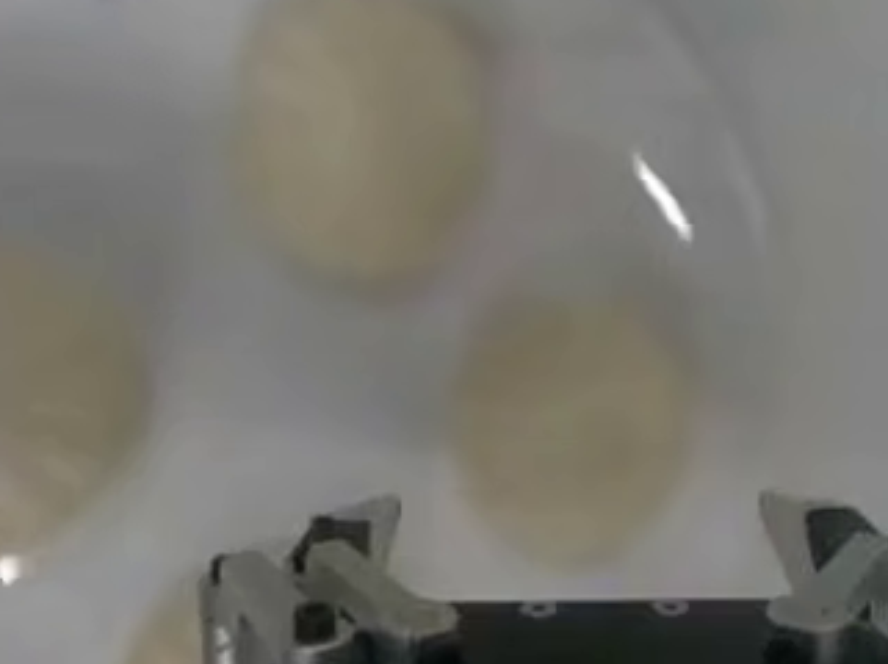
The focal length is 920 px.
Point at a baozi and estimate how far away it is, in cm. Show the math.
Pixel: (571, 424)
Edge pixels: (572, 300), (572, 563)
Size in pixels = 563 - 300 = 263 px
Actual size ≈ 8.5 cm
Depth = focal length × actual size / size in pixels = 920 × 8.5 / 263 = 29.7 cm
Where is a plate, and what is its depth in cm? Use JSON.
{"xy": [65, 62], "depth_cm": 24.5}
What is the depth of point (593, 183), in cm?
29.5
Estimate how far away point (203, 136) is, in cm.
26.0
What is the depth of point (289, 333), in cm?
27.0
